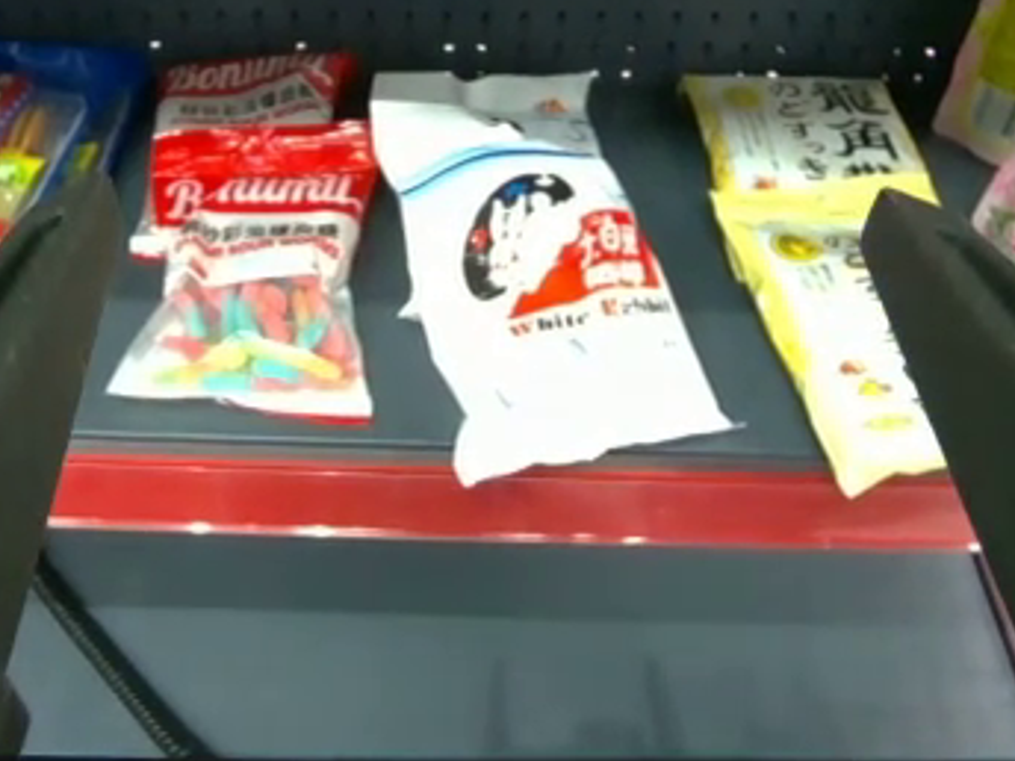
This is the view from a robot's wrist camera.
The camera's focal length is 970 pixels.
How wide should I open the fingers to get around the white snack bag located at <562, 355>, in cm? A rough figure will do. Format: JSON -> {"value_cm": 11}
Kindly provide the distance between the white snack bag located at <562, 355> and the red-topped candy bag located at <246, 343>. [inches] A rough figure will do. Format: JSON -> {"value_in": 6}
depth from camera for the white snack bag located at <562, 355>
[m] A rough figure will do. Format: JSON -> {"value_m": 0.42}
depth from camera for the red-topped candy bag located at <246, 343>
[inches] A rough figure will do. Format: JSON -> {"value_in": 18}
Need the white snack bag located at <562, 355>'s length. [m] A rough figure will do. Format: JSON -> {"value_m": 0.16}
